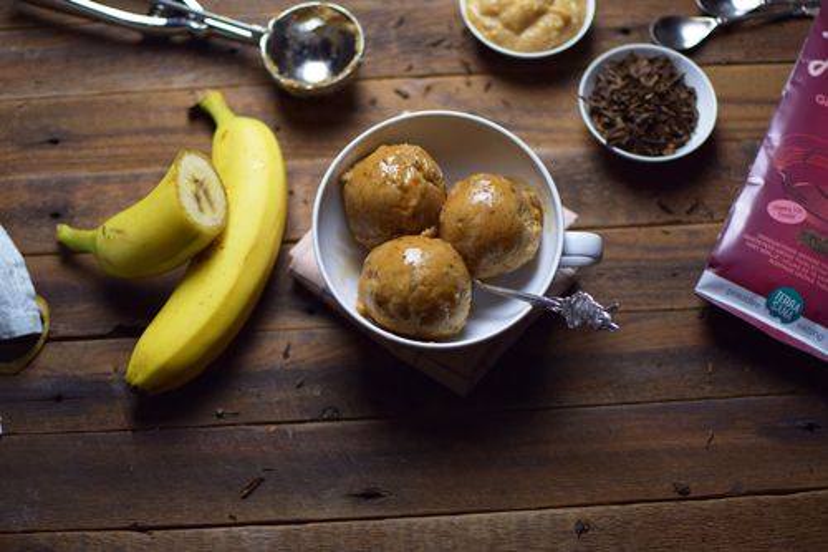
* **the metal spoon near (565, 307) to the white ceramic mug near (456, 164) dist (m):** 0.110
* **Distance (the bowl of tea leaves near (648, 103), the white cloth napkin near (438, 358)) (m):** 0.200
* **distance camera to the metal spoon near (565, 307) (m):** 0.664
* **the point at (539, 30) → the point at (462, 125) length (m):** 0.116
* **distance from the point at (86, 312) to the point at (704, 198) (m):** 0.369
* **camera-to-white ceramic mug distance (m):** 0.718
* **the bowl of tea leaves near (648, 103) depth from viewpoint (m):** 0.757
